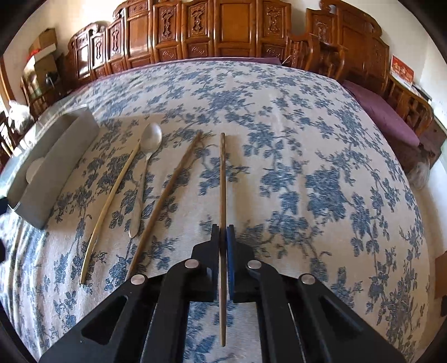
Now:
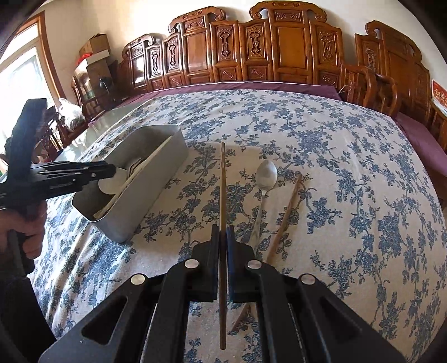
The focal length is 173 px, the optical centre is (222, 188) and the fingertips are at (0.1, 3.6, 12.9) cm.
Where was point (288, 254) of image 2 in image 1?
[172, 221]
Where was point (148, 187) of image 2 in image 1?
[56, 169]
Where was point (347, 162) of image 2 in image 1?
[266, 116]
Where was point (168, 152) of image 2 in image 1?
[75, 133]
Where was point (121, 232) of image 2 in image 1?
[39, 217]
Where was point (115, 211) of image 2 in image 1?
[28, 196]
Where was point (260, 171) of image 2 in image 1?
[145, 133]
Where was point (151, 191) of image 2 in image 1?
[60, 173]
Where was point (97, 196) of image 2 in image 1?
[22, 186]
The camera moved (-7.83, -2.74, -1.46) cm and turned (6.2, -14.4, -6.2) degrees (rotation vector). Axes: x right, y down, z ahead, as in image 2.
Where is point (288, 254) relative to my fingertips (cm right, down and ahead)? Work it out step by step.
Same point in image 1: (172, 221)
Lens distortion: too large to triangulate
Estimated depth ≈ 15.9 cm
Right of the camera ≈ 6.7 cm
Down from the camera ≈ 6.8 cm
Offset = (right, down, depth) − fingertips = (6.7, 6.8, 15.9) − (0.1, 3.6, 12.9) = (6.6, 3.2, 3.0) cm
Would closing now pinch that exact spot? no
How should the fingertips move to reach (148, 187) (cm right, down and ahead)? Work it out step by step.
Same point in image 1: (56, 169)
Lens distortion: too large to triangulate
Estimated depth ≈ 22.0 cm
Right of the camera ≈ -10.1 cm
Down from the camera ≈ -0.1 cm
Offset = (right, down, depth) − fingertips = (-10.1, -0.1, 22.0) − (0.1, 3.6, 12.9) = (-10.2, -3.7, 9.1) cm
Would closing now pinch that exact spot? no
